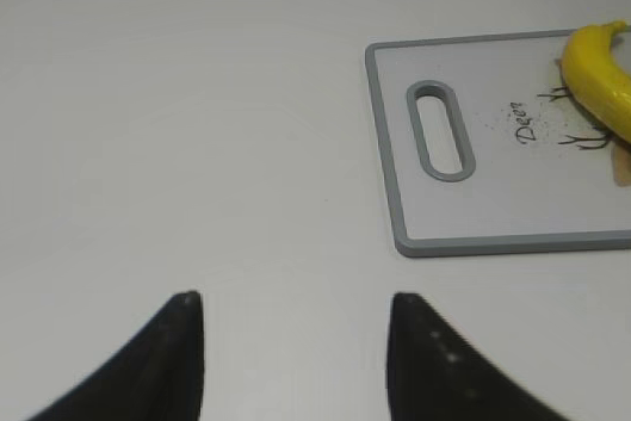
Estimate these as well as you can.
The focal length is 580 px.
measured fingertip distance to the board at (496, 180):
13.3 in
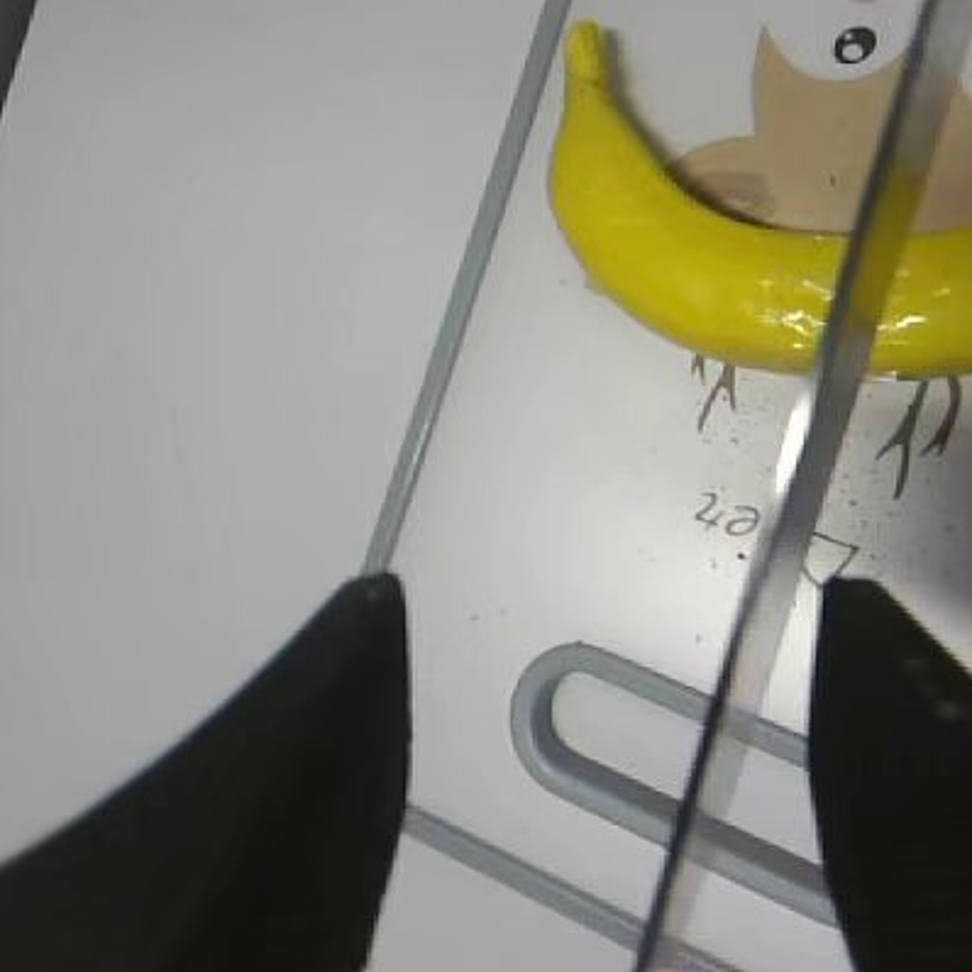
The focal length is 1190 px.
measured fingertip distance to the banana at (726, 277):
6.9 in
